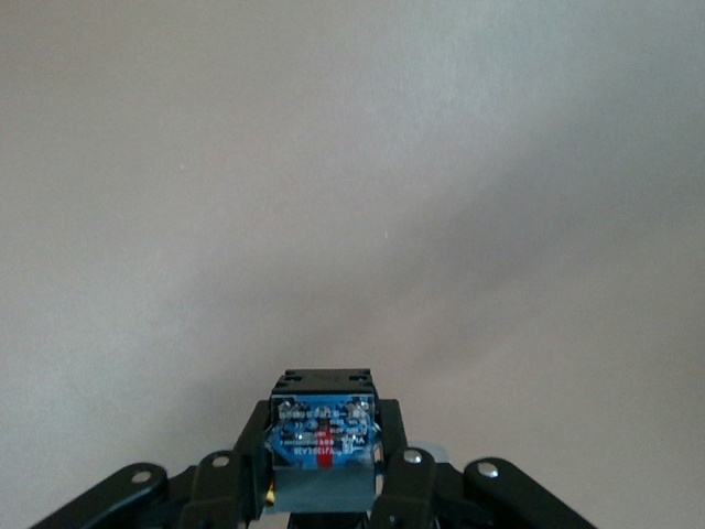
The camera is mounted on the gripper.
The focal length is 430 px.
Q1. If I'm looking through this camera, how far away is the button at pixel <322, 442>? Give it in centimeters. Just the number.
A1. 13.9

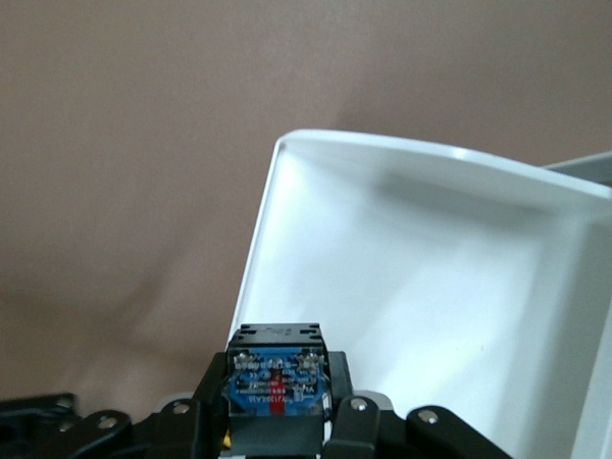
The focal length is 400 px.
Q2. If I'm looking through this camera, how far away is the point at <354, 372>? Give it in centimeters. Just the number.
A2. 23.2

